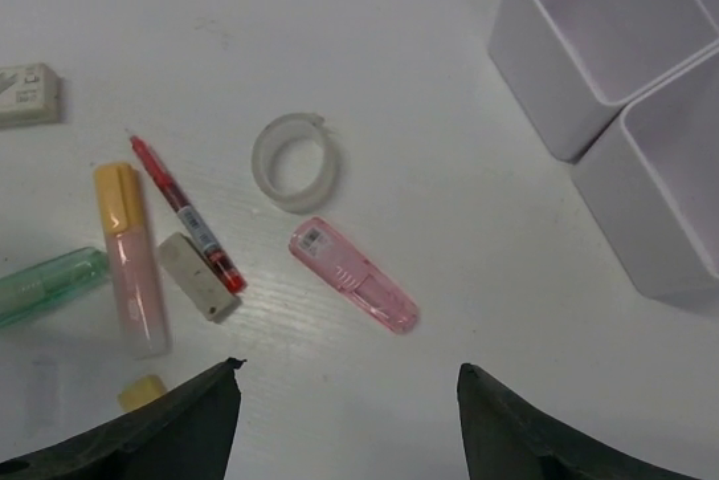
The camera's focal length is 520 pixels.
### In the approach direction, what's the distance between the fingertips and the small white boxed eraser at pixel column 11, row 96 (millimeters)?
217 millimeters

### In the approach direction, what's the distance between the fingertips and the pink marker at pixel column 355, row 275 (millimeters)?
126 millimeters

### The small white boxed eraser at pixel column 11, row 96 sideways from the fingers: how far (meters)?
Left by 0.211 meters

